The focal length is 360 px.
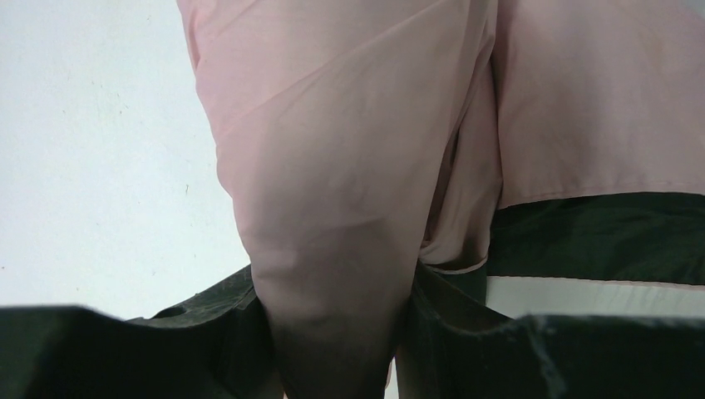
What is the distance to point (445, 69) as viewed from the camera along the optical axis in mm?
84

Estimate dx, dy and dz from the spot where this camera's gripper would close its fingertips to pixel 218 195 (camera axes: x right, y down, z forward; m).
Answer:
(-0.076, -0.021, 0.058)

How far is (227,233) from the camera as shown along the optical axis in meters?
0.21

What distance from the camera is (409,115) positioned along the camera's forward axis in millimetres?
80

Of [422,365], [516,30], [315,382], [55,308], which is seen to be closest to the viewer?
[55,308]

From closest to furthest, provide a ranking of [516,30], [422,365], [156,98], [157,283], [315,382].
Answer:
[422,365]
[315,382]
[516,30]
[156,98]
[157,283]

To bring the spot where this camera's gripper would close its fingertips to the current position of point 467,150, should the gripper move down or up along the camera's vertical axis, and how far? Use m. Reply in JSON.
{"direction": "up", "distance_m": 0.034}

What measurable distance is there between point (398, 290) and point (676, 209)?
9.1cm

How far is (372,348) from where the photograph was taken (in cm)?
8.9

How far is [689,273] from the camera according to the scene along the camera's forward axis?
116 millimetres

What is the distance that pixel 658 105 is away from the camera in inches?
4.13

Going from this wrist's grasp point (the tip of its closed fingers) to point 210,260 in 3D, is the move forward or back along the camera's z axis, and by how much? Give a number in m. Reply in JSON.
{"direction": "forward", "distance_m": 0.081}

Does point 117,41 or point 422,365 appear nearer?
point 422,365

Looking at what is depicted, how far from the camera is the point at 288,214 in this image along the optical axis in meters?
0.08

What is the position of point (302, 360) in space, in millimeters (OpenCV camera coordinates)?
(-14, 39, 89)

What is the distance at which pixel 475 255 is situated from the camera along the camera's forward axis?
0.442 feet

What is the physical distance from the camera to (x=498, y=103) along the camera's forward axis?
0.406ft

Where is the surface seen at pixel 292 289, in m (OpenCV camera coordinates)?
(-0.015, 0.020, 0.083)

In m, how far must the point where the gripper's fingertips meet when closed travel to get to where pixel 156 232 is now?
0.17

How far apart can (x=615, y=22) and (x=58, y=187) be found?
37.8 centimetres

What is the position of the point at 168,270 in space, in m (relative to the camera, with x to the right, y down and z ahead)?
(-0.135, 0.048, 0.257)

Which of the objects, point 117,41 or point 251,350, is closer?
point 251,350

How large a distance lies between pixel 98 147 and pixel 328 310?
250 mm

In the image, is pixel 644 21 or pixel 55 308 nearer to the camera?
pixel 55 308

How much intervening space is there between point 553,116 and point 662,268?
2.43 inches

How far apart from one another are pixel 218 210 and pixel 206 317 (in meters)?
0.16

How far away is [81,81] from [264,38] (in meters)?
0.23
